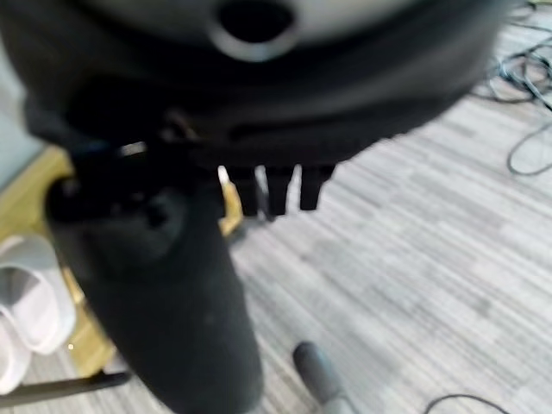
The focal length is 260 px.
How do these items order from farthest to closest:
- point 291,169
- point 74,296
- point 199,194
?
point 74,296, point 291,169, point 199,194

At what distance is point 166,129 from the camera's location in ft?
0.172

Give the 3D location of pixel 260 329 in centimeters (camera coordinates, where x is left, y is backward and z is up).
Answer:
(3.3, -58.5, -25.6)

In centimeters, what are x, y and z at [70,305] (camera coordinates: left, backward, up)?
(29.1, -36.8, -12.8)

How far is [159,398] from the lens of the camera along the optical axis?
6.9 cm

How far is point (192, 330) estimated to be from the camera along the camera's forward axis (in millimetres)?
59

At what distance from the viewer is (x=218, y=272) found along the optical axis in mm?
60

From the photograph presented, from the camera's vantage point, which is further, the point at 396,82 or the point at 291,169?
the point at 291,169

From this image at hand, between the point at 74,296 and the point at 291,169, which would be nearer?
the point at 291,169

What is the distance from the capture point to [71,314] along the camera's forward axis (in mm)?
362

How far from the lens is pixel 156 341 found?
5.8cm

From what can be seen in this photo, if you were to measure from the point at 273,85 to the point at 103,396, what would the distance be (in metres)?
0.761

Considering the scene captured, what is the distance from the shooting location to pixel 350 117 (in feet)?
0.166

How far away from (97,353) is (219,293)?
2.262 feet

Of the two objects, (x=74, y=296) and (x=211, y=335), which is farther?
(x=74, y=296)

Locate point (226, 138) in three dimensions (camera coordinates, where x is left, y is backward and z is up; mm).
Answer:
(10, -53, 16)

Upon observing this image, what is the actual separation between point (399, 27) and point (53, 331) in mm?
483

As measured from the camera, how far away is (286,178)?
0.102m

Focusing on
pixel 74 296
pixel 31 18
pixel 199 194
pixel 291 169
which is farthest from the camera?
pixel 74 296

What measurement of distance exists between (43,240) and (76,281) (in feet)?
1.639

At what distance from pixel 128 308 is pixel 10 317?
0.474 m

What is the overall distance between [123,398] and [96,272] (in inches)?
27.19

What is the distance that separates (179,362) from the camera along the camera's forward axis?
6.2 centimetres
